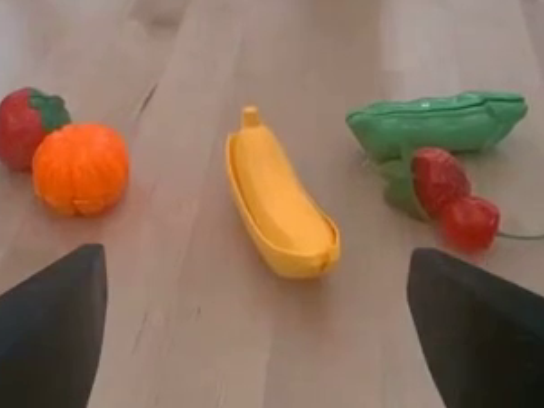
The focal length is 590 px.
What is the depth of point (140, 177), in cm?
34.0
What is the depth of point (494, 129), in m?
0.31
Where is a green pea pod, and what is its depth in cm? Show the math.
Position in the image: (463, 121)
Edge pixels: (354, 135), (525, 114)
Size in pixels = sqrt((525 - 354)^2 + (135 - 114)^2) = 172 px
True size ≈ 9.0 cm
Distance from the camera = focal length * true size / size in pixels = 590 * 9.0 / 172 = 30.9 cm
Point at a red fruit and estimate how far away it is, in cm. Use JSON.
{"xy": [29, 112], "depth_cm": 33.0}
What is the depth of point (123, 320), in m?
0.28
